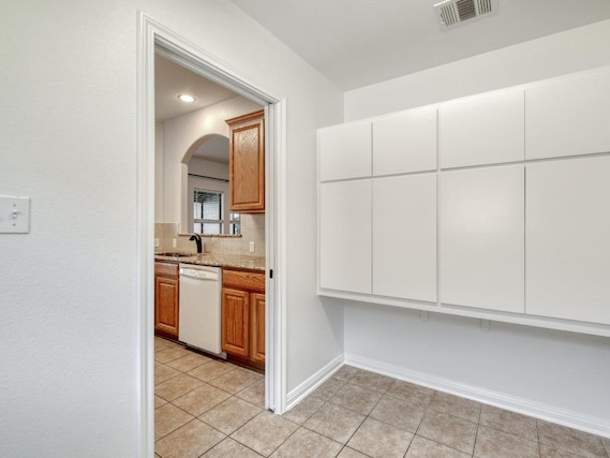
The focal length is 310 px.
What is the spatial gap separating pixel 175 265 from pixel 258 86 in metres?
2.19

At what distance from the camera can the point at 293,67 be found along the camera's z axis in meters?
2.26

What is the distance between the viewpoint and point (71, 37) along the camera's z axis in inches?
45.4

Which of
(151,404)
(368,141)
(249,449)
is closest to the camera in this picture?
(151,404)

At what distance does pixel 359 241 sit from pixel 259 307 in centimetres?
103

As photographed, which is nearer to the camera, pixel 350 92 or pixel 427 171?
pixel 427 171

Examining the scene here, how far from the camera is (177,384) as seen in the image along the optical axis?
2568 millimetres

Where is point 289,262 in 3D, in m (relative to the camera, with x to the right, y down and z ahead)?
(-0.10, 0.24, 2.24)

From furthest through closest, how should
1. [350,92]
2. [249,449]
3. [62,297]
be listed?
1. [350,92]
2. [249,449]
3. [62,297]

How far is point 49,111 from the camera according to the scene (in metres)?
1.11

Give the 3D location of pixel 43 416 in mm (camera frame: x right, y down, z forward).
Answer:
(-892, 642, 1101)

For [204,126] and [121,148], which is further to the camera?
[204,126]

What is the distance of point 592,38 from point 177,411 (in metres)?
3.67

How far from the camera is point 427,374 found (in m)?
2.46

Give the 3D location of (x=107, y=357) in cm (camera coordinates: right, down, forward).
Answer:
(-77, 50, 125)

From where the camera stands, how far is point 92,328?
121cm

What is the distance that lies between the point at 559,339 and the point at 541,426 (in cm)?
56

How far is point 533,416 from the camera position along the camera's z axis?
2.02m

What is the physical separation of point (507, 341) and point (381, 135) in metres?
1.73

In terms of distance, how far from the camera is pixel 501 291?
70.0 inches

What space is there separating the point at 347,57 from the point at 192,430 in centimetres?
277

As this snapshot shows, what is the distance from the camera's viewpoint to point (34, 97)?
107 cm

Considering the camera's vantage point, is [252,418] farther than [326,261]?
No
